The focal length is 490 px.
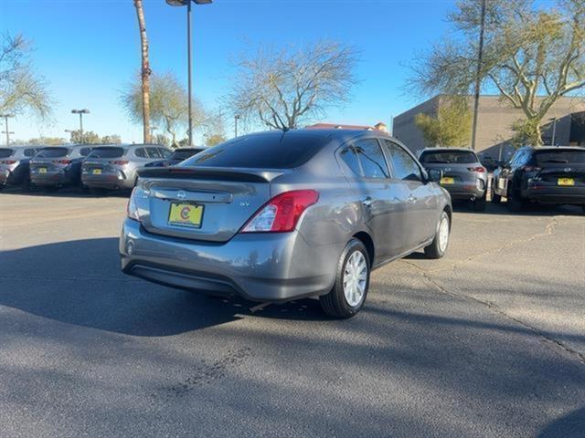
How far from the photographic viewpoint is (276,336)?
12.5 feet

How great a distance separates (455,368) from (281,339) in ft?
4.18

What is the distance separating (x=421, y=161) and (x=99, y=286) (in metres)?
8.42

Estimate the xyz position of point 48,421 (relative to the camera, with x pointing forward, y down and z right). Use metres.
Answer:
(2.63, 1.09, -1.31)

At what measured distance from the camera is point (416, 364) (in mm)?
3344

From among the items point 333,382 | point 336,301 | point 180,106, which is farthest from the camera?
point 180,106

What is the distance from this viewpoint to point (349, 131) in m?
4.69

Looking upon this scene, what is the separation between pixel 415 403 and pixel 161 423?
1.44m

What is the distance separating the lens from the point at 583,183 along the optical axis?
10.2 meters

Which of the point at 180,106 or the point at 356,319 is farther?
the point at 180,106

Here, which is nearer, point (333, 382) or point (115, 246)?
point (333, 382)

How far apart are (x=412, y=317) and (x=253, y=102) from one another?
2378 centimetres

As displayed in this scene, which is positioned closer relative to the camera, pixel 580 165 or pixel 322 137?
pixel 322 137

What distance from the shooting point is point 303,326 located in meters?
4.00

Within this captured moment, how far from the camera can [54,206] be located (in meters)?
12.5

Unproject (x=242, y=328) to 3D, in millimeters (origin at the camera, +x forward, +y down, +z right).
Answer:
(3980, 898, -406)

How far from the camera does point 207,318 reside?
4.19 meters

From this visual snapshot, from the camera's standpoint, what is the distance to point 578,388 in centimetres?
304

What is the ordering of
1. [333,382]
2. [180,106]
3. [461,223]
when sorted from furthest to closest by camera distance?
1. [180,106]
2. [461,223]
3. [333,382]

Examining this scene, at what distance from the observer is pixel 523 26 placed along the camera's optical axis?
2027cm

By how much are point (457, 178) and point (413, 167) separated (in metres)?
5.78

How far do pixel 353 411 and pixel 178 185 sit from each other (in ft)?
6.85

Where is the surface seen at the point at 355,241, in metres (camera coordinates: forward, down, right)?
(4.11, 0.19, 0.53)
